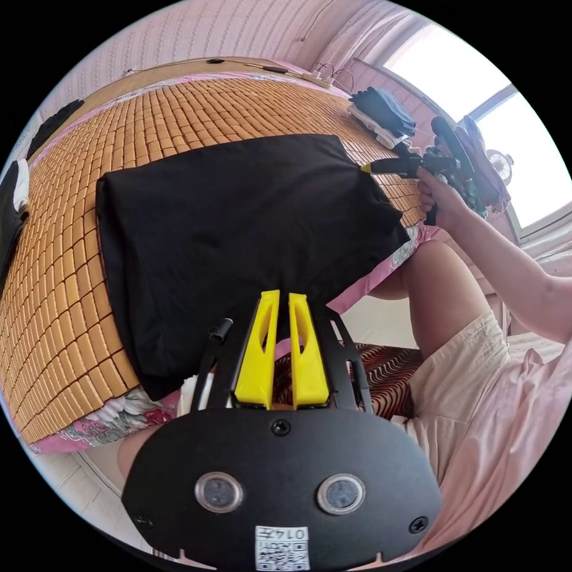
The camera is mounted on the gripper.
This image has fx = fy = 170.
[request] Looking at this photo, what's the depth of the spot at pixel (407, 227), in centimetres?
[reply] Estimated at 32.7 cm.
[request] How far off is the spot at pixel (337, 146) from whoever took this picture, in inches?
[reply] The depth is 12.3 in.
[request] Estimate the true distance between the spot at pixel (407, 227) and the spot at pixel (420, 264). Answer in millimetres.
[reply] It comes to 94 mm.
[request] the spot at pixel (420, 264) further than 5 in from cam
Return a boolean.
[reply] true
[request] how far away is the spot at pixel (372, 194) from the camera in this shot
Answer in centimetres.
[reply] Approximately 29.7 cm.
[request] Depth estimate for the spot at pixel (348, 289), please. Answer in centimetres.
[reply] Somewhere near 24.5 cm.
